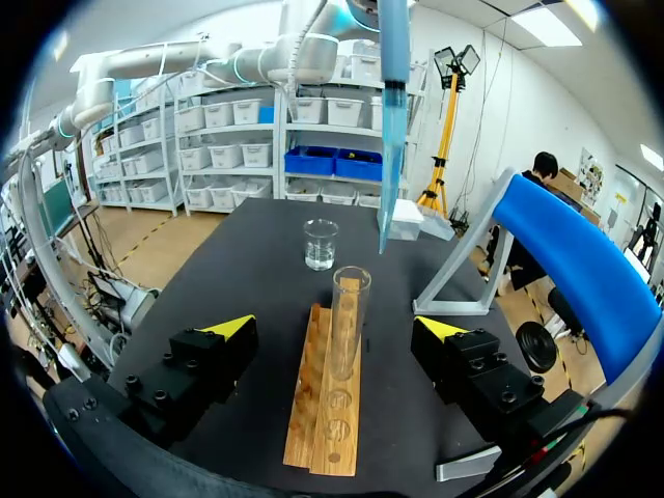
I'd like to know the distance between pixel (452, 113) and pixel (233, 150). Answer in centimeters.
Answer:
194.6 cm.
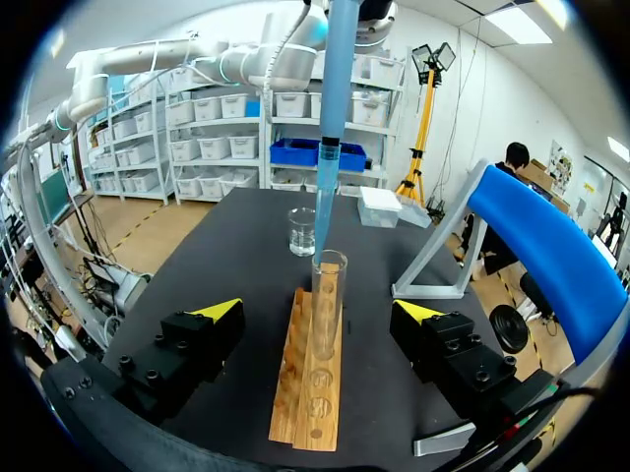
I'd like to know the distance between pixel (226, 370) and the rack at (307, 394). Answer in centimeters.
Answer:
14.2 cm.
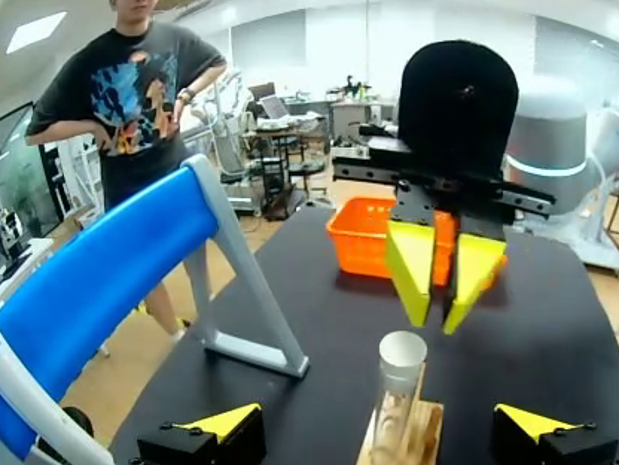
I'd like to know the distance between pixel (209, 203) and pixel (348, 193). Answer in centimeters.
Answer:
276.7 cm.
